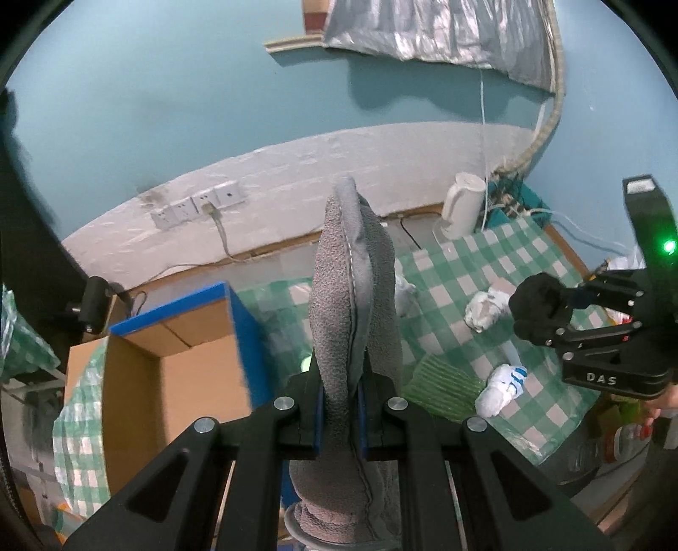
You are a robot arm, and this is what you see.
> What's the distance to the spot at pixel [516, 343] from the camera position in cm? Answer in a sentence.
That's 34.0 centimetres.
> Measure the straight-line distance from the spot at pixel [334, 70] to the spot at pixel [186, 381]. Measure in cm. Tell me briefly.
80.0 centimetres
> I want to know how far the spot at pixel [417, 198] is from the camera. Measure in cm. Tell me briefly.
Maybe 98.4 centimetres.
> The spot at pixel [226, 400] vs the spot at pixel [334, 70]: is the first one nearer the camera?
Yes.
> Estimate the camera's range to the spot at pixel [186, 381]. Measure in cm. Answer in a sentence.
I'd estimate 33.5 centimetres.
